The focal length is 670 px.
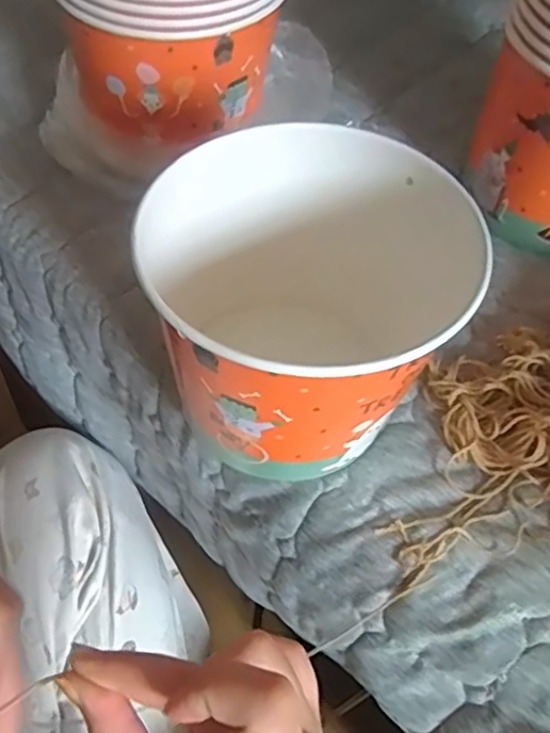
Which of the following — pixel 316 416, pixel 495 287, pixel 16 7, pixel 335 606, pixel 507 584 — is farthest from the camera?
pixel 16 7

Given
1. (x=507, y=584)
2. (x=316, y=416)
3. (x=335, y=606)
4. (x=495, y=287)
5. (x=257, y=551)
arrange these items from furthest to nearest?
(x=495, y=287) → (x=257, y=551) → (x=335, y=606) → (x=507, y=584) → (x=316, y=416)

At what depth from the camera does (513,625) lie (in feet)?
1.19

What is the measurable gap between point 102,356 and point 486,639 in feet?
1.02

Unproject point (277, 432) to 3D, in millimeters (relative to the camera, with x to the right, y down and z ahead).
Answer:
(0, 33, 336)

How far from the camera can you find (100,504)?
0.54 m

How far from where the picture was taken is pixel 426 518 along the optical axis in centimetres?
38.7

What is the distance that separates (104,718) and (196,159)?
0.27 m

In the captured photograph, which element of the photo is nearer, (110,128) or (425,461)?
(425,461)

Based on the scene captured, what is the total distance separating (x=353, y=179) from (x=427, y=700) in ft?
0.99

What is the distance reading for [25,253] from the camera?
48.4 cm

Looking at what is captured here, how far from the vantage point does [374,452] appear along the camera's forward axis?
40.8cm

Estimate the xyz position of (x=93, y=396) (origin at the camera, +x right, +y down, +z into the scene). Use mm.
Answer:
(-163, 28, 577)

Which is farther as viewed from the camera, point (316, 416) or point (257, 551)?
point (257, 551)

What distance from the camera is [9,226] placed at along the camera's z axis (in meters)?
0.49

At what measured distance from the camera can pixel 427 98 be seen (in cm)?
62.6

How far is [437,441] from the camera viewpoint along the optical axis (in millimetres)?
419

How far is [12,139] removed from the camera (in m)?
0.54

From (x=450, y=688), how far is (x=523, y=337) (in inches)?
8.64

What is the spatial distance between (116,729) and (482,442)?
0.893 ft

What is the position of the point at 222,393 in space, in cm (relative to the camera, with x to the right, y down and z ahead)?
(-2.6, 1.4, 32.0)

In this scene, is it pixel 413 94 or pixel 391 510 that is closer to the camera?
pixel 391 510

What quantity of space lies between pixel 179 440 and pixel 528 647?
0.24 metres
